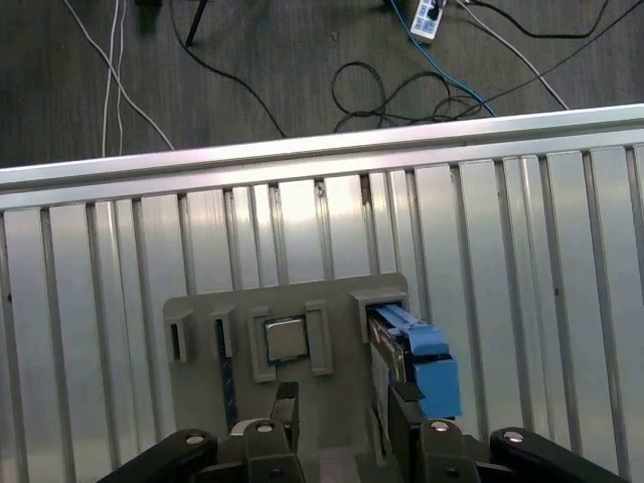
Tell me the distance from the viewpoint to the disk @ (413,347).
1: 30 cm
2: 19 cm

2

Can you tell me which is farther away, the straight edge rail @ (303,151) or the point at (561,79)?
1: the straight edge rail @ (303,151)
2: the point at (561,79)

2

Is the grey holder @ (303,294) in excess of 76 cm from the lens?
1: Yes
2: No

2

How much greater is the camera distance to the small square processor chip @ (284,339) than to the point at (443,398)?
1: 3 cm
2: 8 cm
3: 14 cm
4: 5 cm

3

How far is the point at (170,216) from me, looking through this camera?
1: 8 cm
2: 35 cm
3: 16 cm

2

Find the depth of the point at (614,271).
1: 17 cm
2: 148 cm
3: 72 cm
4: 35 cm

4

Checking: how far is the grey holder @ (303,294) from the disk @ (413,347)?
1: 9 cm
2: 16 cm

2

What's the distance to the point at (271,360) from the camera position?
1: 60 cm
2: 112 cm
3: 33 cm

3

